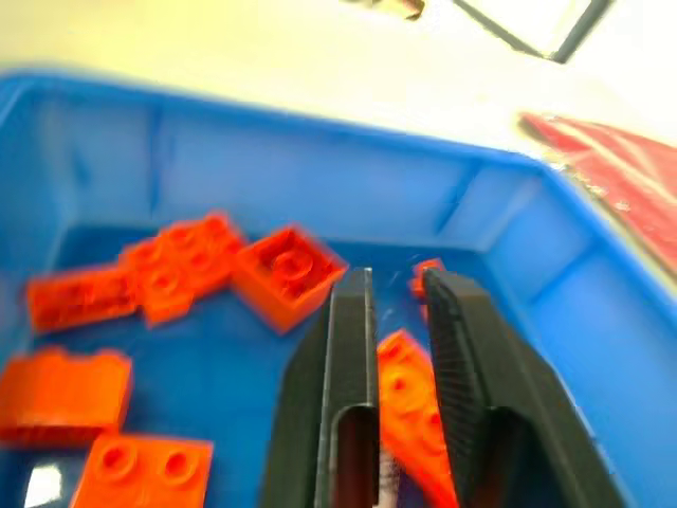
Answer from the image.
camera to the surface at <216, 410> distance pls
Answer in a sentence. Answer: In camera coordinates, the surface at <216, 410> has a depth of 5.3 inches.
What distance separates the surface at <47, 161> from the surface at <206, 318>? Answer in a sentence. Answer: distance from the surface at <47, 161> to the surface at <206, 318> is roughly 3.2 inches
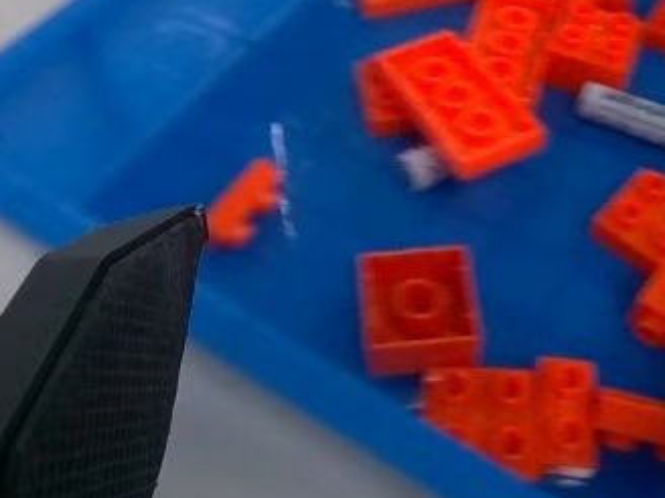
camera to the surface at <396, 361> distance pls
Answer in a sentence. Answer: In camera coordinates, the surface at <396, 361> has a depth of 8.5 inches.
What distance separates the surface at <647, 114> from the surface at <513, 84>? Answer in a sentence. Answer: distance from the surface at <647, 114> to the surface at <513, 84> is roughly 1.9 inches
